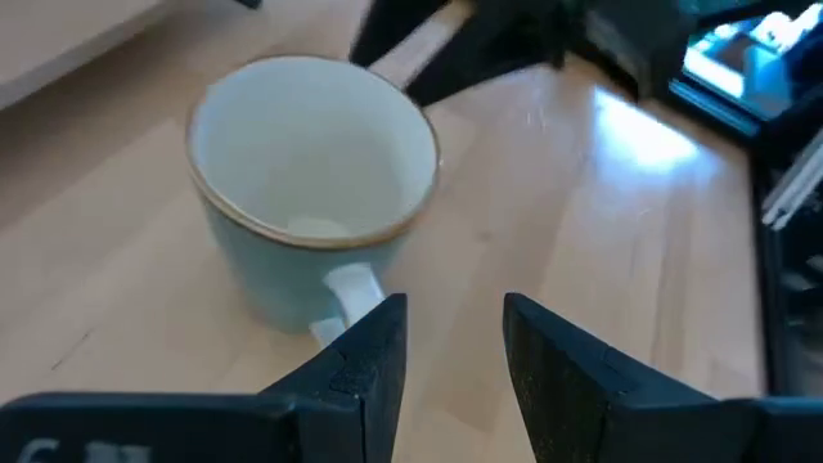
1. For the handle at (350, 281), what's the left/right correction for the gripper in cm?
left by 3.4
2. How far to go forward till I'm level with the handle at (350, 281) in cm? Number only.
4.0
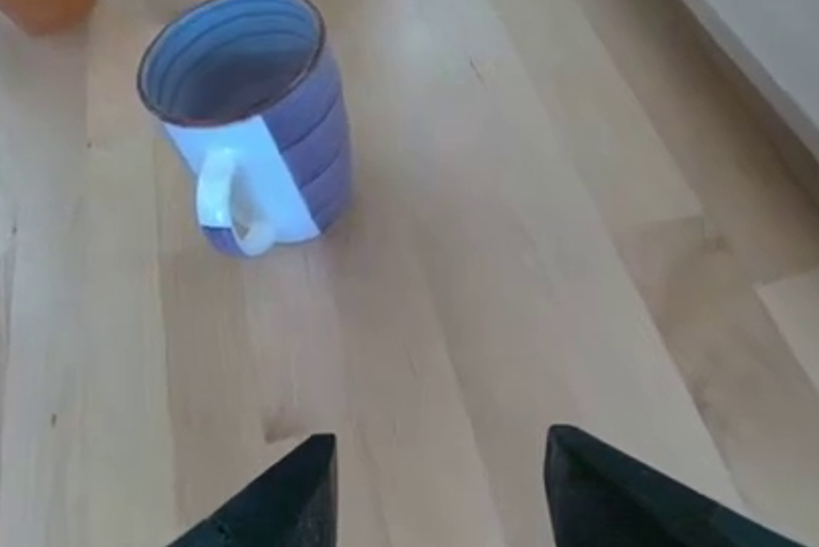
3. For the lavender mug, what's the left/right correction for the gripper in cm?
left by 7.5
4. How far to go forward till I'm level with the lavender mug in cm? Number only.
24.3
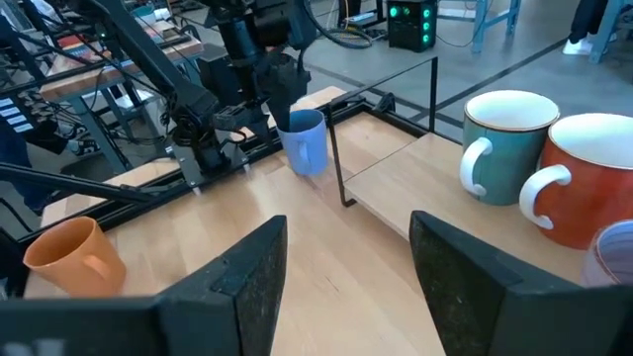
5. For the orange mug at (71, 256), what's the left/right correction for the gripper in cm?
left by 31.3
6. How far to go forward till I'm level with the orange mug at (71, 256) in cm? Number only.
24.0
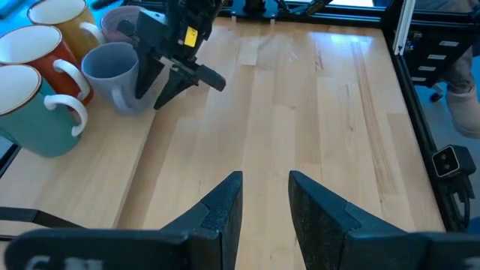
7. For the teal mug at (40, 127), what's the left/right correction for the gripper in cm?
left by 29.0
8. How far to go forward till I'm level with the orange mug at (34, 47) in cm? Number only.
28.9
